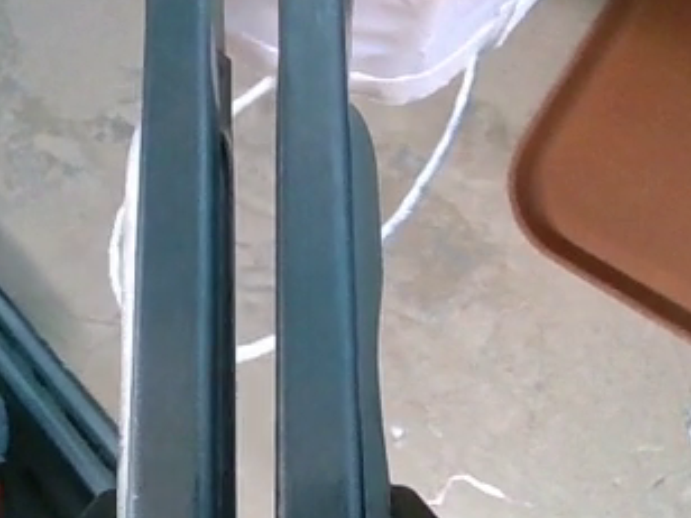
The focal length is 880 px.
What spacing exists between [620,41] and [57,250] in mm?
299

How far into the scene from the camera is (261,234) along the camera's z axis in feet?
1.319

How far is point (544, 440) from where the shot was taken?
0.328 m

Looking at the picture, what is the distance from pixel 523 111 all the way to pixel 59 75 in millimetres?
278

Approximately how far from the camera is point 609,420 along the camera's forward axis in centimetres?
31.9

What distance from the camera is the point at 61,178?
47.6 centimetres

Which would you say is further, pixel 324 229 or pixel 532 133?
pixel 532 133

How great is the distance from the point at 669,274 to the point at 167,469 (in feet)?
0.882

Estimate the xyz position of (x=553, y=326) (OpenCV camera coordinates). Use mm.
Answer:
(75, 24, 335)

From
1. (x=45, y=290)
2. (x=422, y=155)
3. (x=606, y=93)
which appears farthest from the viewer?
(x=45, y=290)

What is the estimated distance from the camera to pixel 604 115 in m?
0.336

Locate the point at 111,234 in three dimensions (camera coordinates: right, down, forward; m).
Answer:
(-0.123, -0.013, 0.450)

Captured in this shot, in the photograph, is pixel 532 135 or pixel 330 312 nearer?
pixel 330 312

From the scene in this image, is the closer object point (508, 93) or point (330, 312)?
point (330, 312)

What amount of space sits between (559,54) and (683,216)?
0.265 ft

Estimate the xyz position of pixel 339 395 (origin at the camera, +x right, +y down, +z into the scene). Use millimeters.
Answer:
(-1, 13, 83)

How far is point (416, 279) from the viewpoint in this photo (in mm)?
364

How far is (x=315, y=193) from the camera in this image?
3.51 inches

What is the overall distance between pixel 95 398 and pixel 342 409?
1.237 ft

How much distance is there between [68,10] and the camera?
0.502m

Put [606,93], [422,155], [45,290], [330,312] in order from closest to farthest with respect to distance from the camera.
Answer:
[330,312] → [606,93] → [422,155] → [45,290]

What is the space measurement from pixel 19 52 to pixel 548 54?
1.069ft

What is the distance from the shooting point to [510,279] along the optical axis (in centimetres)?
34.6
